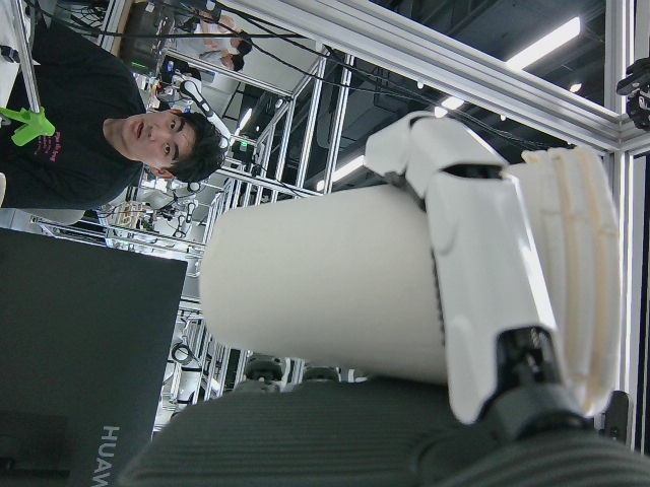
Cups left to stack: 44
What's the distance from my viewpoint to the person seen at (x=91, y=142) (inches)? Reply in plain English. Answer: The z-distance from the camera to the person seen at (x=91, y=142) is 49.8 inches.
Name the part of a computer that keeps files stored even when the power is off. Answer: The storage drive, such as a hard disk or SSD, keeps files when the power is off.
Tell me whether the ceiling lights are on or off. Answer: The ceiling lights are on.
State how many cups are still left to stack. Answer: There are 44 cups left to stack.
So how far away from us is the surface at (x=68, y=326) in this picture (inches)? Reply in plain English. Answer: The surface at (x=68, y=326) sits 22.2 inches from the camera.
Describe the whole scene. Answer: The view is turned on its side and shows a robotic gripper by a large off-white, cup-like object with ridged edges at one end. A dark-haired man in a black shirt is at the upper left, above a dark panel with lettering on it. Behind them are metal frames, cables, other people and bright ceiling lights.
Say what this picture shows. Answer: A white and black robotic gripper is close to a large off-white, cup-like object in a workshop, with a man in a dark shirt looking on.
